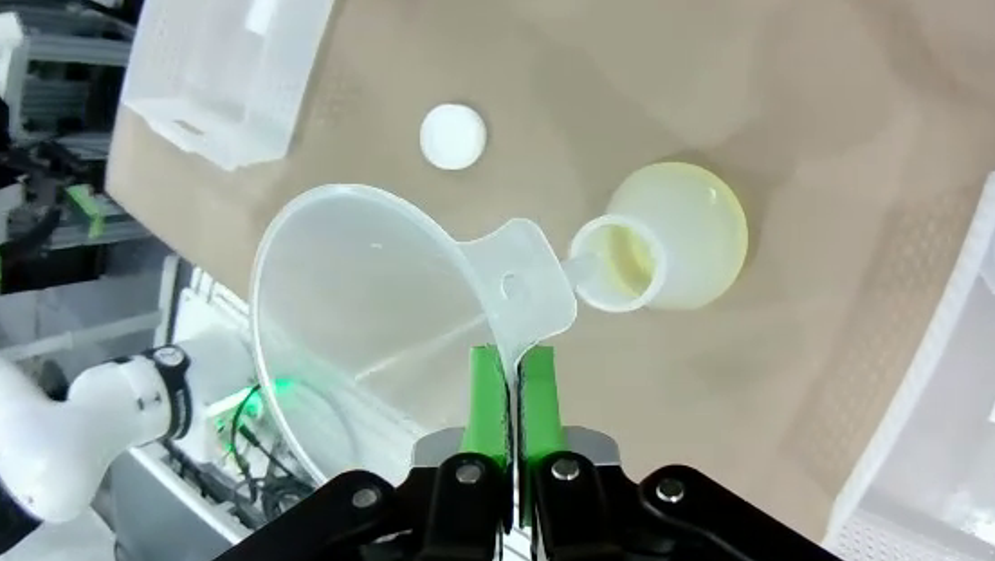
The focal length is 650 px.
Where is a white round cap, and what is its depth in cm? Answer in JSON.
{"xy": [455, 132], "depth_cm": 52.6}
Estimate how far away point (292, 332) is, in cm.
18.8
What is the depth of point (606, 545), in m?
0.084
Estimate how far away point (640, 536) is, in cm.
9.5
